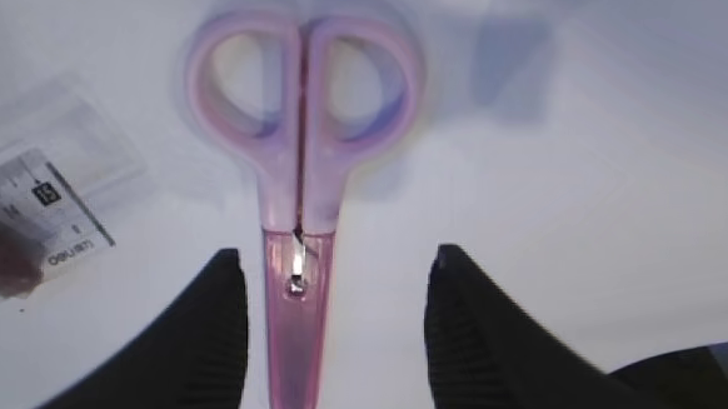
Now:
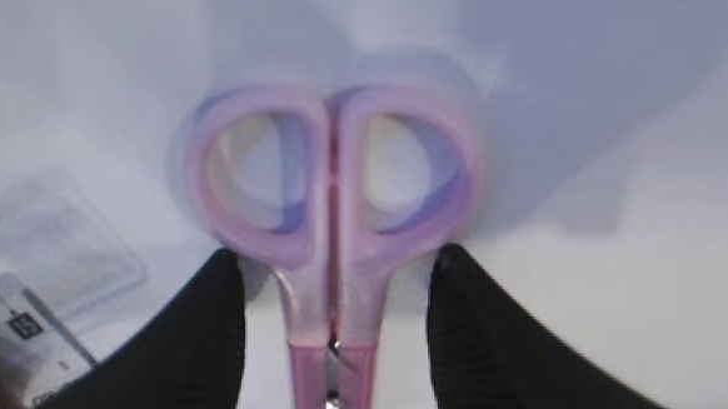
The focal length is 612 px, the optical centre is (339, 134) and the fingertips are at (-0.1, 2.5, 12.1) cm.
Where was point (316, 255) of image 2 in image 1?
[287, 155]
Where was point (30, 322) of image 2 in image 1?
[51, 190]
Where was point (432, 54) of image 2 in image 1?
out of view
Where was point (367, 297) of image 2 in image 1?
[327, 191]
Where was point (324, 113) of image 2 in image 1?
[297, 36]
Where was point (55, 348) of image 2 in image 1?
[70, 213]
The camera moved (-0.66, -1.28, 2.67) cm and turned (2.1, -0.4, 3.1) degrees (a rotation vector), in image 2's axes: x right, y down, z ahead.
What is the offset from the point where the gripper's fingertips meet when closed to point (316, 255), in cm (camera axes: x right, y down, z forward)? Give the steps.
Same point in image 1: (287, 155)
Lens distortion: small
With the camera's turn undone = (287, 155) rotated by (-2.1, 0.4, -3.1) degrees = (293, 180)
Disparity in y = 180 - 255 = -75 px
Pixels from centre = 180 - 134 = 46 px
Depth = (focal length * move down - pixels from centre * move ahead) / disparity = (612 * (-1.28) - 46 * 2.67) / (-75) = (-783.36 - 122.82) / (-75) = -906.18 / (-75) = 12.1 cm
Right of the camera = (x - centre x) * depth / focal length = (316 - 339) * 12.1 / 612 = -0.5 cm
Down from the camera = (y - centre y) * depth / focal length = (255 - 134) * 12.1 / 612 = 2.4 cm
Offset = (right, down, depth) - fingertips = (-0.5, 2.4, 12.1) - (-0.1, 2.5, 12.1) = (-0.4, -0.1, 0.0) cm
Between the fingers? yes
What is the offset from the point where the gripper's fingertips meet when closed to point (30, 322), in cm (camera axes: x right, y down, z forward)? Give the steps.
Same point in image 1: (51, 190)
Lens distortion: small
With the camera's turn undone = (51, 190) rotated by (-2.1, 0.4, -3.1) degrees = (59, 228)
Disparity in y = 228 - 322 = -94 px
Pixels from centre = 228 - 134 = 94 px
Depth = (focal length * move down - pixels from centre * move ahead) / disparity = (612 * (-1.28) - 94 * 2.67) / (-94) = (-783.36 - 250.98) / (-94) = -1034.34 / (-94) = 11.0 cm
Right of the camera = (x - centre x) * depth / focal length = (30 - 339) * 11.0 / 612 = -5.6 cm
Down from the camera = (y - centre y) * depth / focal length = (322 - 134) * 11.0 / 612 = 3.4 cm
Offset = (right, down, depth) - fingertips = (-5.6, 3.4, 11.0) - (-0.1, 2.5, 12.1) = (-5.5, 0.9, -1.1) cm
Between the fingers? no
